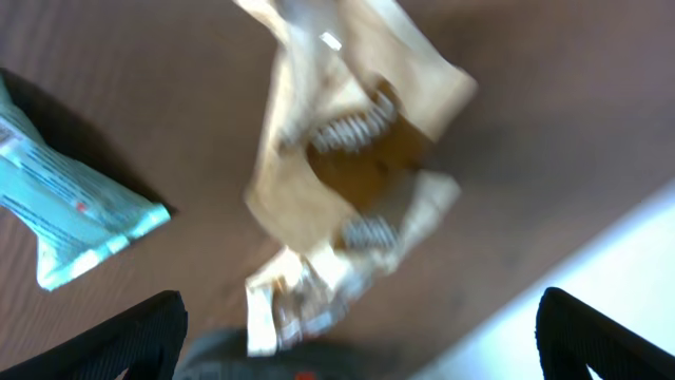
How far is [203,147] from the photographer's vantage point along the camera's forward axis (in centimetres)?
22.7

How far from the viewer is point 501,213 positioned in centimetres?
32.4

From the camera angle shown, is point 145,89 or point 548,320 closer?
point 548,320

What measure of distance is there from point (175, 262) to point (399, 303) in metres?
0.240

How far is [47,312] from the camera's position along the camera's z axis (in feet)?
0.983

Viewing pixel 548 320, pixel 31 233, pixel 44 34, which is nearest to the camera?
pixel 548 320

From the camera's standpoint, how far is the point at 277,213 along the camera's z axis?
0.196m

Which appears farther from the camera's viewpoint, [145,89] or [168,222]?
[168,222]

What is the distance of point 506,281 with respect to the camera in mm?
402

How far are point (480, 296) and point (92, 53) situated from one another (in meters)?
0.430

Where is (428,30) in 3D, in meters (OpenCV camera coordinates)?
(0.053, -0.096, 0.205)

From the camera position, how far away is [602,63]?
241mm

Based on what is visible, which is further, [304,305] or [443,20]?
[304,305]

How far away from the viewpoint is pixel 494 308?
0.439m

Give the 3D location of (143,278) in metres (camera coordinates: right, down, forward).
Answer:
(-0.169, 0.076, 0.294)

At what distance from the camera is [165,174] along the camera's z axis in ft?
0.771

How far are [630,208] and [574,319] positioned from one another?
0.372m

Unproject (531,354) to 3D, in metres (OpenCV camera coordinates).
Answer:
(0.231, 0.198, 0.410)

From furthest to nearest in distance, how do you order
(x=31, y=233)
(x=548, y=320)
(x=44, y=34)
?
(x=31, y=233) > (x=44, y=34) > (x=548, y=320)

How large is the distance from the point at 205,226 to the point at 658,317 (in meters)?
0.432

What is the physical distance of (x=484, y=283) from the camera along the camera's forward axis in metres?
0.396

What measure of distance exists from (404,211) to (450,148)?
0.061 m

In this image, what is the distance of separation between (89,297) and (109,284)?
0.084ft
